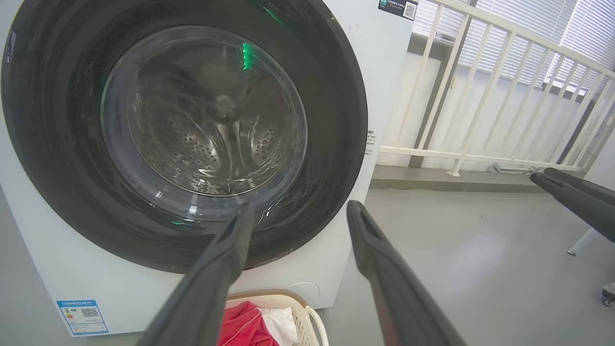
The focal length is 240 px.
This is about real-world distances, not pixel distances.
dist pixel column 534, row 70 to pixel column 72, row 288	253.8 cm
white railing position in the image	column 480, row 95
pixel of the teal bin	Not visible
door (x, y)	column 182, row 129
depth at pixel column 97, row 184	34.8 cm
